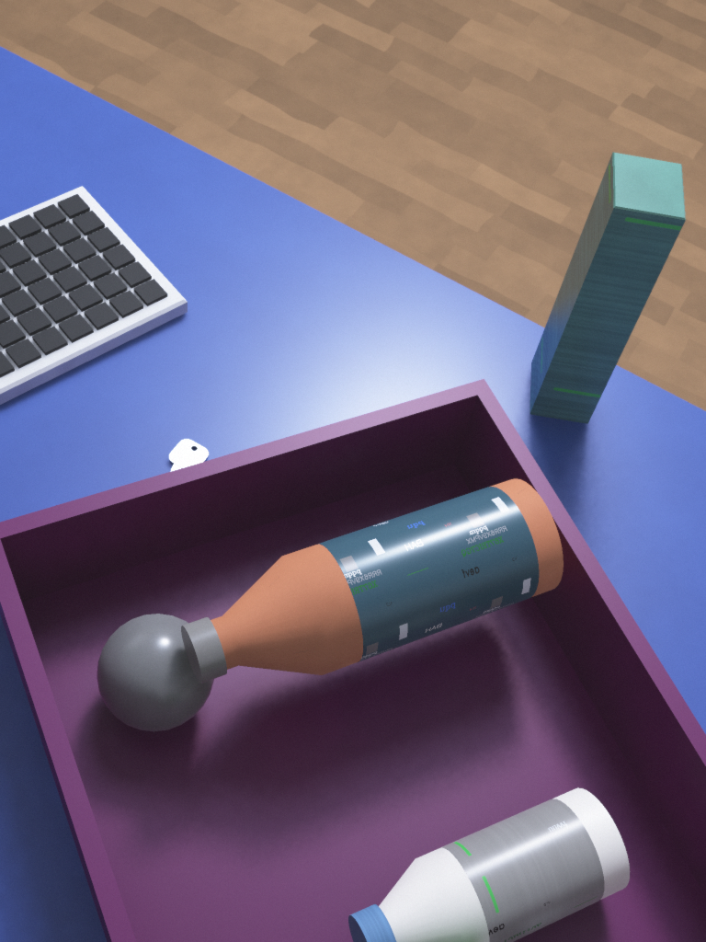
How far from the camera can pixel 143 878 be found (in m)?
0.593

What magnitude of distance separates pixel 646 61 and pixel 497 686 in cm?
194.3

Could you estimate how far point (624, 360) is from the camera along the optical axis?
6.140 ft

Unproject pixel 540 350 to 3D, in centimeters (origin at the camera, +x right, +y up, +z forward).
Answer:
(12.4, 7.9, 78.8)

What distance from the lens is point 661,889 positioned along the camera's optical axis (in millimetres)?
622

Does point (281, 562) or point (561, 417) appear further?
point (561, 417)

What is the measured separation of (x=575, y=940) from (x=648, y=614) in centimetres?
20.1

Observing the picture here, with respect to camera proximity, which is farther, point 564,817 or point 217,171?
point 217,171

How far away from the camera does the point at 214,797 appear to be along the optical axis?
2.035ft

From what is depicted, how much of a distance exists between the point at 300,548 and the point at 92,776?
7.02 inches

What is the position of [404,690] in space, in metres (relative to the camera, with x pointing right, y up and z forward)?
(0.029, -0.123, 0.667)

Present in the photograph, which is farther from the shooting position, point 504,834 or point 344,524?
point 344,524

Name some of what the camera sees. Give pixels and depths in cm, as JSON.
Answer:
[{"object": "ball", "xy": [150, 674], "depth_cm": 59.3}]

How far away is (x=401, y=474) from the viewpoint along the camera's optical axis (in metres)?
0.739

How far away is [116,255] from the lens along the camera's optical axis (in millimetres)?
804

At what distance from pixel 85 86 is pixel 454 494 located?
158.9 cm

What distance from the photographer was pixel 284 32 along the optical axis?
7.309 ft

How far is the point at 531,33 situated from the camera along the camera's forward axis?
2.320 m
